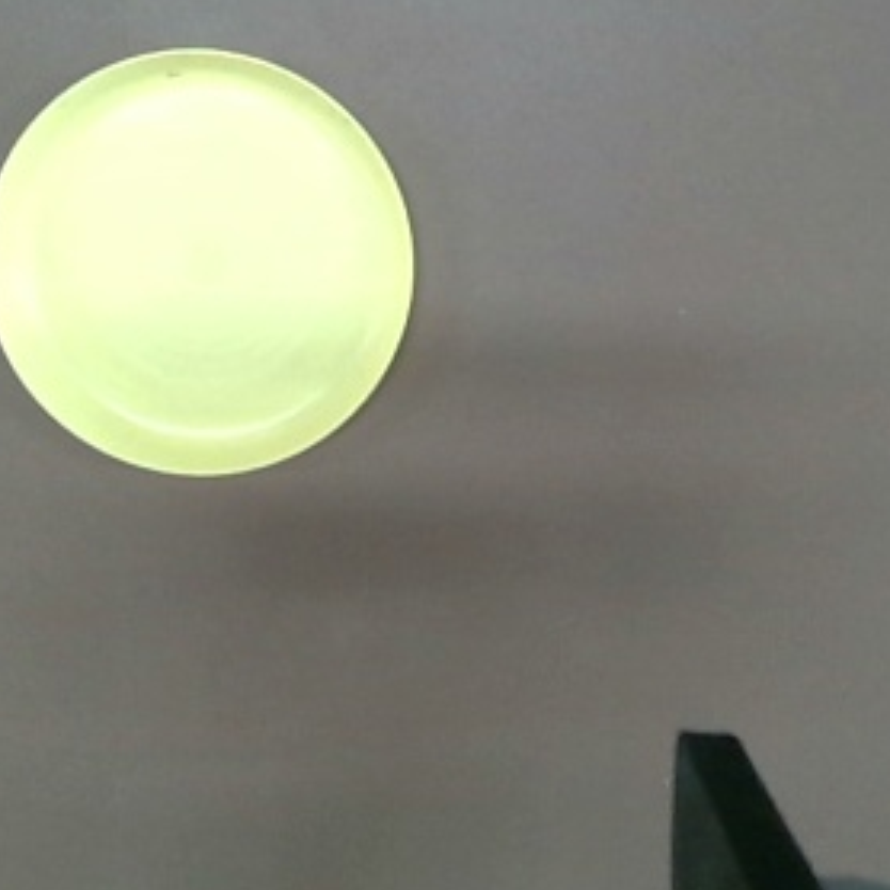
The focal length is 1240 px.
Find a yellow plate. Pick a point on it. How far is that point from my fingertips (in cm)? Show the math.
Where the fingertips would meet: pixel (320, 757), depth ≈ 16.4 cm
Yellow plate: pixel (196, 251), depth ≈ 55.1 cm
Ahead = object depth - fingertip depth = 55.1 - 16.4 = 38.7 cm
Right of the fingertips ≈ -8.0 cm
Down from the fingertips ≈ -8.4 cm
Straight-line distance = √(ahead² + right² + down²) = √(38.7² + (-8.0)² + (-8.4)²) = 40.4 cm
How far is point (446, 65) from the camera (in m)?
0.546
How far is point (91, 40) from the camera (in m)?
0.543
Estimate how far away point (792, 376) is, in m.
0.564
